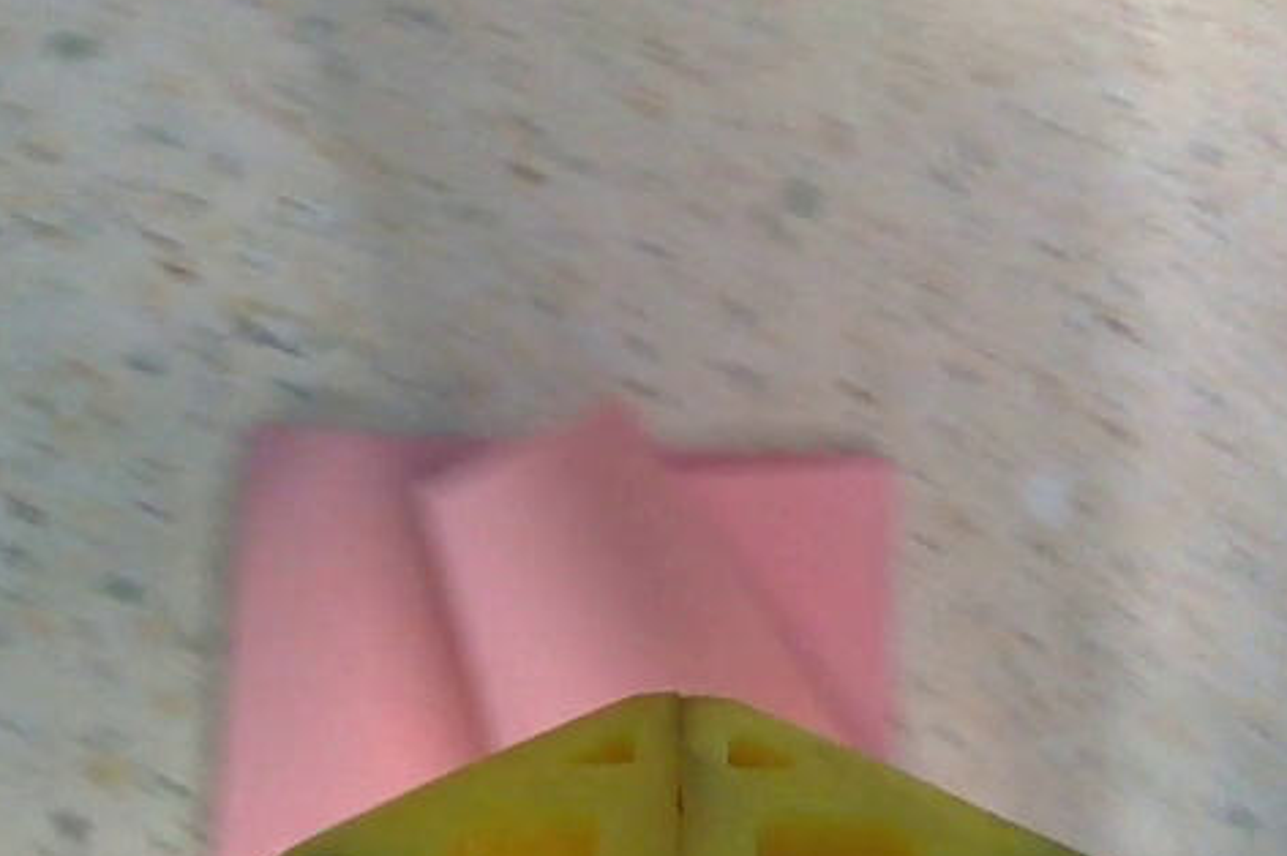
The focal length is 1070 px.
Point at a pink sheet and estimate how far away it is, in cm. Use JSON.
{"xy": [443, 601], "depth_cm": 13.3}
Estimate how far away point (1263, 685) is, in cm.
18.9
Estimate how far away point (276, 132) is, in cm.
12.8
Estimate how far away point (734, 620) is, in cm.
14.8
